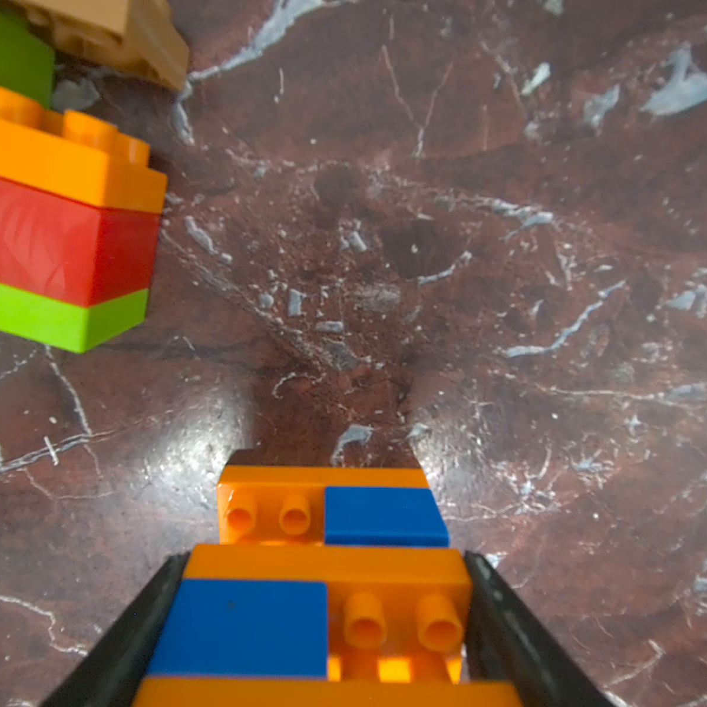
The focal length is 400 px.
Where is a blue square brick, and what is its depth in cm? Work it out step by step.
Location: (239, 629)
Edges: (163, 627), (327, 631)
Apparent span = √((327 − 163)² + (631 − 627)²) = 164 px
Actual span ≈ 3.0 cm
Depth = focal length × actual span ÷ apparent span = 400 × 3.0 ÷ 164 = 7.3 cm
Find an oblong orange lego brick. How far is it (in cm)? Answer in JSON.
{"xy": [90, 165], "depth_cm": 7.6}
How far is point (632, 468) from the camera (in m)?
0.127
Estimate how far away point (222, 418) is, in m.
0.123
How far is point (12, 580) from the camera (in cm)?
13.8
